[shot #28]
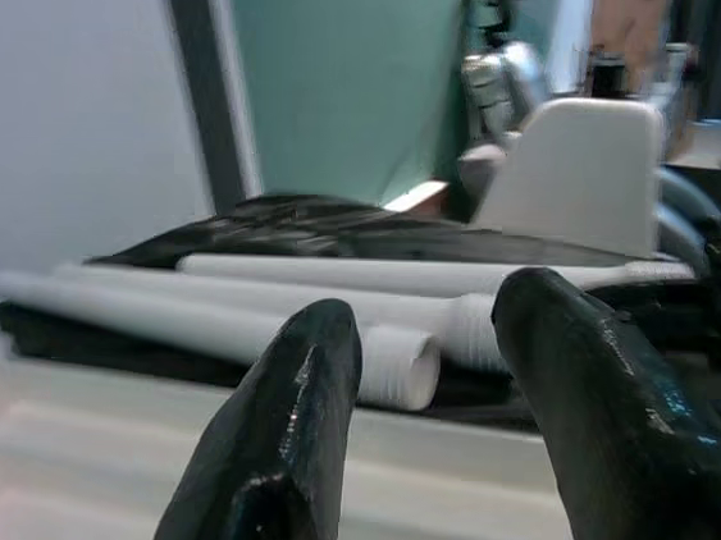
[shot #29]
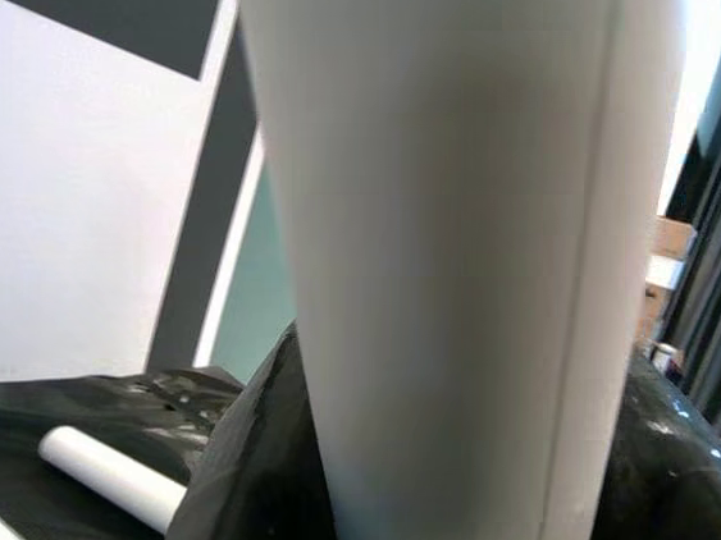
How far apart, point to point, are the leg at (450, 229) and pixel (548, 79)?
0.016 m.

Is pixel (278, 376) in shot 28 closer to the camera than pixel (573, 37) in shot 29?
No.

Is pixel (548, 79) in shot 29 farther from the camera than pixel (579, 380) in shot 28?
No.

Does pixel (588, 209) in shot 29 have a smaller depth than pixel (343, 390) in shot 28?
Yes.

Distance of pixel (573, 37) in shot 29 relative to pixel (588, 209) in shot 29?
0.016 m.

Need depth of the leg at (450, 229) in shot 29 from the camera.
0.050 m.

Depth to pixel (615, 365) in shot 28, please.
0.065 m.

